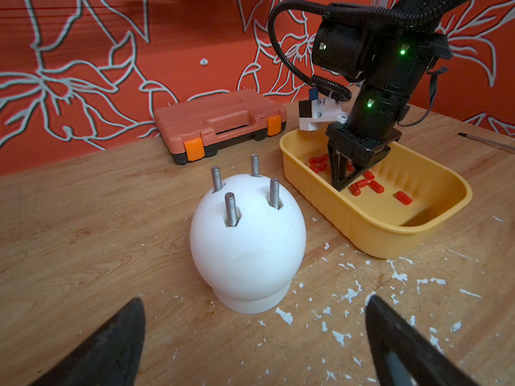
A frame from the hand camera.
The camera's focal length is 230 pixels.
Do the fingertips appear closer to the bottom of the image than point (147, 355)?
No.

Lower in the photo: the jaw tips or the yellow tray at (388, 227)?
The jaw tips.

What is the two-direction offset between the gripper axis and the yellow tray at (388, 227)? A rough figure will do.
14 cm to the right, then 6 cm down.

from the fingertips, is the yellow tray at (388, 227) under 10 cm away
No.

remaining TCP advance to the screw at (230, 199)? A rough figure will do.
About 9 cm.

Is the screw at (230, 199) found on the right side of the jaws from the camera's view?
No.

